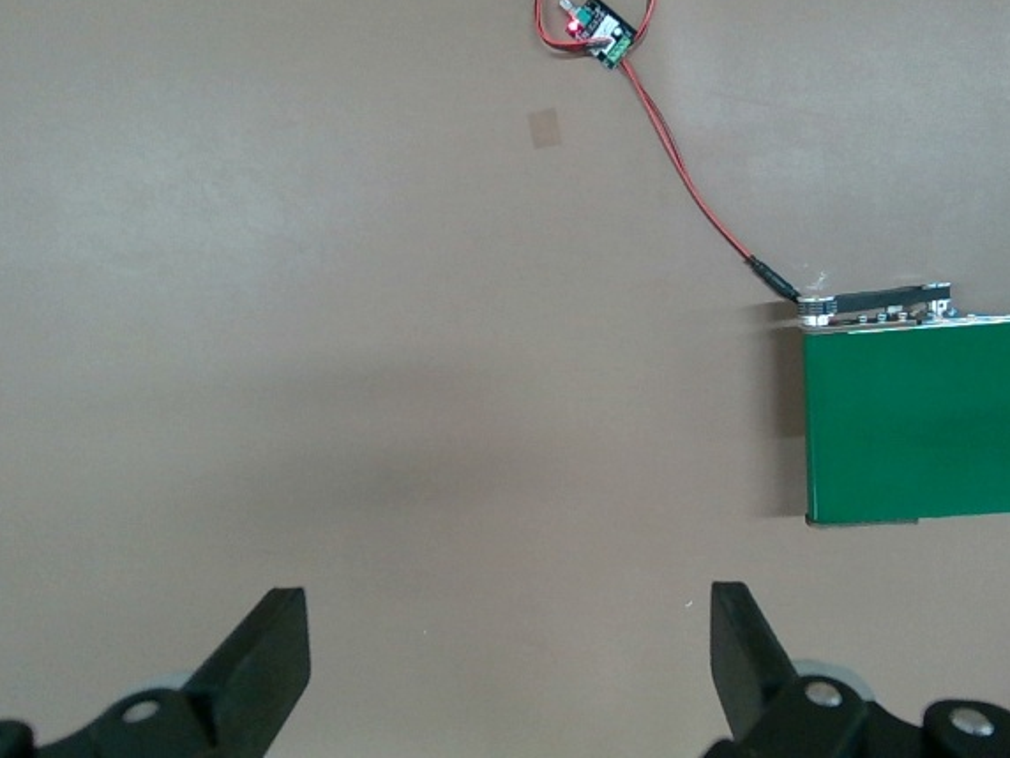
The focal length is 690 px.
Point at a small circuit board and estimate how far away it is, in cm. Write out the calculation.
Pixel: (592, 20)
Endpoints: (564, 1), (626, 53)
Size in pixels = sqrt((626 - 564)^2 + (53 - 1)^2) = 81 px
Actual size ≈ 6.6 cm
Distance = focal length * actual size / size in pixels = 690 * 6.6 / 81 = 56.2 cm
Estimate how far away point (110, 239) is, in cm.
60.6
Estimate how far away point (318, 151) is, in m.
0.581
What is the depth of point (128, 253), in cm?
60.7
